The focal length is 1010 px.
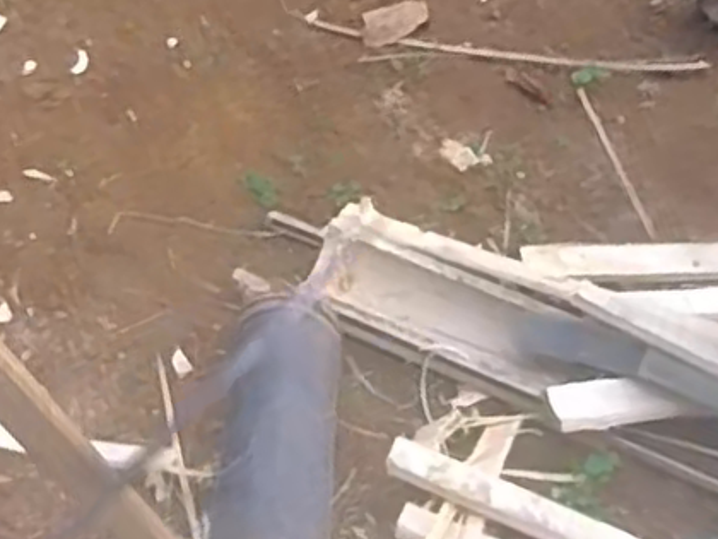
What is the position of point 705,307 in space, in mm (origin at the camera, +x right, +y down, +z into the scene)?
(315, 34, 933)

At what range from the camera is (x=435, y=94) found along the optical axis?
3.612 ft

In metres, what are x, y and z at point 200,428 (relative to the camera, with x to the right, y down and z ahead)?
(-0.131, 0.131, 0.830)

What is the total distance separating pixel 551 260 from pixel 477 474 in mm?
259

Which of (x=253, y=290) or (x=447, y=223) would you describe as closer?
(x=253, y=290)

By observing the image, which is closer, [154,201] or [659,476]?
[659,476]

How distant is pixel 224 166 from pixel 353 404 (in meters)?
0.292

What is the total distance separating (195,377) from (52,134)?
1.071 ft

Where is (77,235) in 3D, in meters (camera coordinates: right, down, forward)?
(-0.263, -0.032, 0.933)

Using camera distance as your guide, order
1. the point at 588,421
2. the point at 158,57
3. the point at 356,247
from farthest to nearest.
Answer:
the point at 158,57 > the point at 356,247 > the point at 588,421

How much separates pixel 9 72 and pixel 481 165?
507 mm

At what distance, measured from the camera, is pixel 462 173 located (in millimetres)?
1035

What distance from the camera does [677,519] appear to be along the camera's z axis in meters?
0.835

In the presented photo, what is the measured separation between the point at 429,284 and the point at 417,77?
30.3 cm

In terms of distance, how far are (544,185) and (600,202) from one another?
2.32 inches

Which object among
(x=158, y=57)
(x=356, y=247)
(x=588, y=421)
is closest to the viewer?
(x=588, y=421)

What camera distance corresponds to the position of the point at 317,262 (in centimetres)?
92.6

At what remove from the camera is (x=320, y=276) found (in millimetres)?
920

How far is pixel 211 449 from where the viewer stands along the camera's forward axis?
0.820 meters

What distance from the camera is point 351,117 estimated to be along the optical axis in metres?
1.067

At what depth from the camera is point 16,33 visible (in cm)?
108.7

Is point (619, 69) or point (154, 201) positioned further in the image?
point (619, 69)

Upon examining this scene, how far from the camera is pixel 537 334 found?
0.879 m
